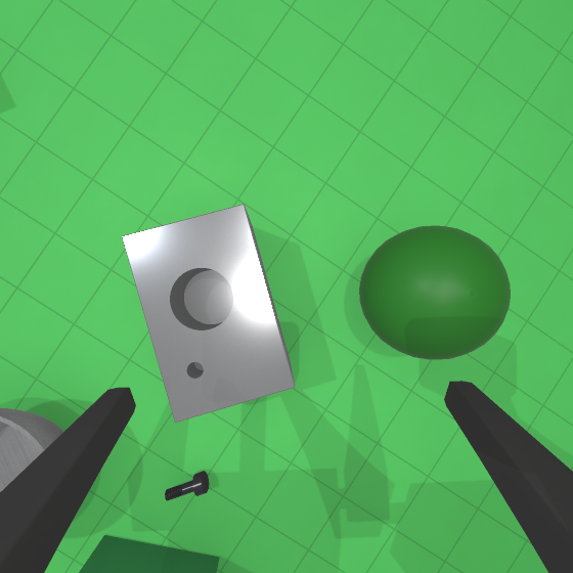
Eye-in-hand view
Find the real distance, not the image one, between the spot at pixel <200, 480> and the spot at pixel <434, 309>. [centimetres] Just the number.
15.8
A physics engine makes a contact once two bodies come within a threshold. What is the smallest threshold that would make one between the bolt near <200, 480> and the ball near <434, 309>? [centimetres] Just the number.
13.0
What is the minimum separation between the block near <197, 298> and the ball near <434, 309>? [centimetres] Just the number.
4.4
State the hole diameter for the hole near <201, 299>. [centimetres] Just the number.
2.8
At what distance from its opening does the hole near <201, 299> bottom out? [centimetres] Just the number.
1.9
